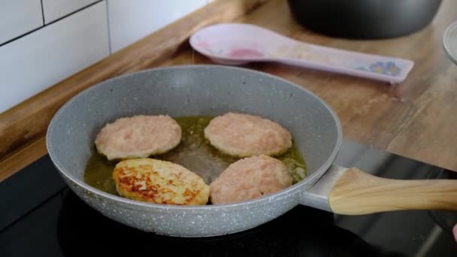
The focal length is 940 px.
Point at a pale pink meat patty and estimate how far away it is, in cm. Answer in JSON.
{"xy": [247, 135], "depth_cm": 93.1}
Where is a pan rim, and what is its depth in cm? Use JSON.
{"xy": [210, 207], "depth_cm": 76.2}
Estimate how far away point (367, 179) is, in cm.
80.6
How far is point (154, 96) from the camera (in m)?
0.987
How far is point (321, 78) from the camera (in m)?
1.097
